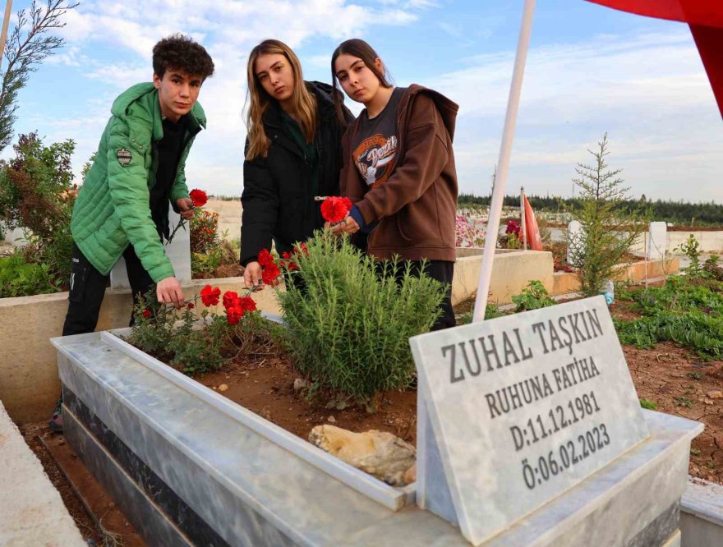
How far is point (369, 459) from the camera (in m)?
1.521
